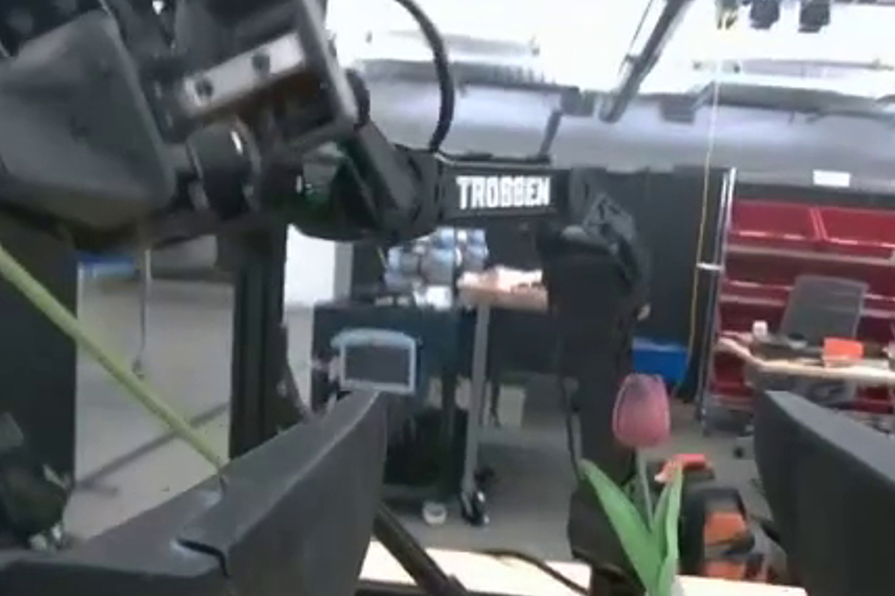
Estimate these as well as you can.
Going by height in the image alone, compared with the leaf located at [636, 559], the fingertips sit higher.
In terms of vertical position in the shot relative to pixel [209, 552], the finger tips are further up.
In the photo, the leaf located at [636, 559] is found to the right of the gripper.
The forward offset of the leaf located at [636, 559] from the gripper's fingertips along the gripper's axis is 24 centimetres.
